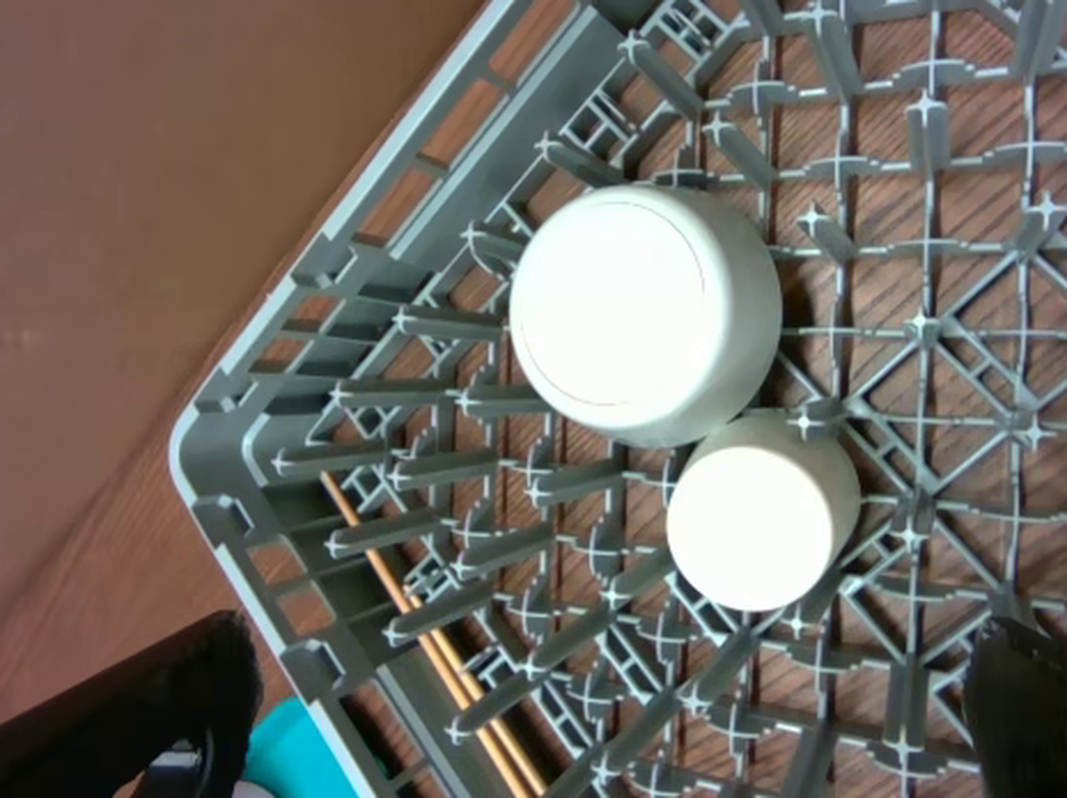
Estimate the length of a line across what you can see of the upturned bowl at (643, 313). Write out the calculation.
Real size ≈ 11.3 cm
Opposite edges: (510, 317), (781, 317)
Size in the image = 781 - 510 = 271 px
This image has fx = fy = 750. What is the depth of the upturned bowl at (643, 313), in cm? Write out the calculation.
Distance from the camera = focal length · real size / size in the image = 750 · 11.3 / 271 = 31.3 cm
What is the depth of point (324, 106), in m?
0.43
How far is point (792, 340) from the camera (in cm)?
35.2
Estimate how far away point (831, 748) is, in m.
0.33
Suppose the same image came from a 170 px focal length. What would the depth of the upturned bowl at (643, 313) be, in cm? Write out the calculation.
Distance from the camera = focal length · real size / size in the image = 170 · 11.3 / 271 = 7.1 cm
